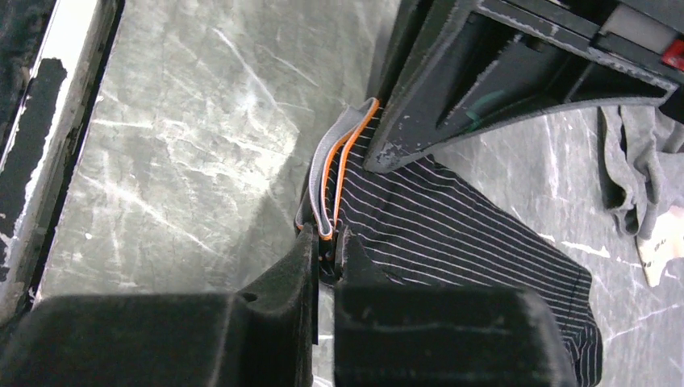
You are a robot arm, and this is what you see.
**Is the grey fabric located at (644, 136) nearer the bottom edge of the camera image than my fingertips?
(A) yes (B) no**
B

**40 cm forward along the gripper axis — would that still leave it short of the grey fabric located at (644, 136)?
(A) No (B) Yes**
A

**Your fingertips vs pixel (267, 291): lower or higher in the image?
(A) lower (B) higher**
B

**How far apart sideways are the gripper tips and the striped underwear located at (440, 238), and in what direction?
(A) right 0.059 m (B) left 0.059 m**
A

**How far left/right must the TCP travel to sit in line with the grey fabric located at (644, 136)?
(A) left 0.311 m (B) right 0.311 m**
B

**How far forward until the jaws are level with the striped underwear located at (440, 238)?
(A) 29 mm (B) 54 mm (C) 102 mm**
A

